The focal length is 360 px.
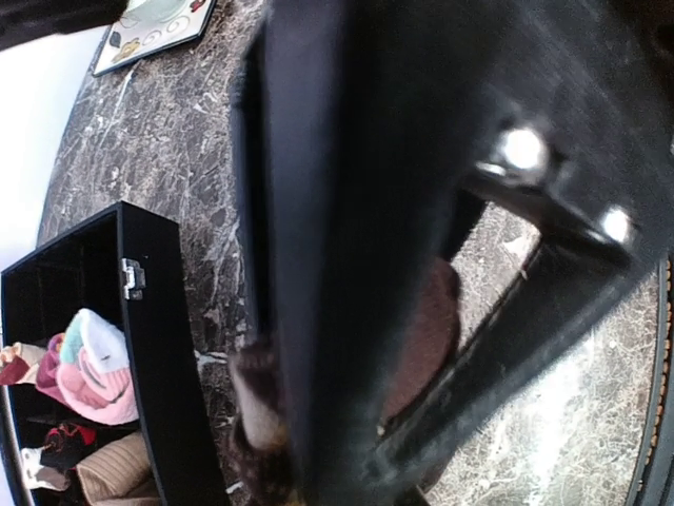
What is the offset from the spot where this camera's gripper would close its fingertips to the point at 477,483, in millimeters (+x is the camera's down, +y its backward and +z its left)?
(112, -120, -106)

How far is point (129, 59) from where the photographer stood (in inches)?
14.93

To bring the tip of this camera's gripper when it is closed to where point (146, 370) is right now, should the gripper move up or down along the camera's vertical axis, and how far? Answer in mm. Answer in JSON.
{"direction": "down", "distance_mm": 30}

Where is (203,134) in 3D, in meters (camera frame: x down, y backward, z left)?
(-0.119, -0.332, 0.123)

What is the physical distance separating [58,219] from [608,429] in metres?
0.63

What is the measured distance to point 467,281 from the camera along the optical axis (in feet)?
0.79

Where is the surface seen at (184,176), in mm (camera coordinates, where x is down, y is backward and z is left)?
(-76, -328, 140)

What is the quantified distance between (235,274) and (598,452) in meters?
0.32

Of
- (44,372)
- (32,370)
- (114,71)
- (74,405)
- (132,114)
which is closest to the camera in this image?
(74,405)

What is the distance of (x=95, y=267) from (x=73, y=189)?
0.18 m

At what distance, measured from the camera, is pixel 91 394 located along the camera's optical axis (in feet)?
0.70

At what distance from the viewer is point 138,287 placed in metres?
0.24

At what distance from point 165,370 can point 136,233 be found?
0.11 metres

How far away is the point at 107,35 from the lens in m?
0.43

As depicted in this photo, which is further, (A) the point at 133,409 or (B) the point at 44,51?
(B) the point at 44,51

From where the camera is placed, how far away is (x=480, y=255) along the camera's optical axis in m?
0.24

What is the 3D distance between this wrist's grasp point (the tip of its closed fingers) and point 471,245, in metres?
0.19

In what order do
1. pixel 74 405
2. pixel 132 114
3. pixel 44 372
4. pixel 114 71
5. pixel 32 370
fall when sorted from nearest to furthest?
pixel 74 405 < pixel 44 372 < pixel 32 370 < pixel 132 114 < pixel 114 71

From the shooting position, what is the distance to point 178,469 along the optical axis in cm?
22.2

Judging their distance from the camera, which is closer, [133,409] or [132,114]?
[133,409]

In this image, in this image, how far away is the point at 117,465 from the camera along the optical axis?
222 millimetres

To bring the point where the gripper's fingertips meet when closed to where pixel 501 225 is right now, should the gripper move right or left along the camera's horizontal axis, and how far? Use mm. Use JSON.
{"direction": "right", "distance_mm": 123}

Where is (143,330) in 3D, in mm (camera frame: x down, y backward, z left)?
(56, -241, 137)

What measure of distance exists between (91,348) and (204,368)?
10.3 centimetres

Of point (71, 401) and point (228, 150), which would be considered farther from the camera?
point (228, 150)

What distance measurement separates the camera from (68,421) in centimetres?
25.6

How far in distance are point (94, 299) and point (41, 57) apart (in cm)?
42.3
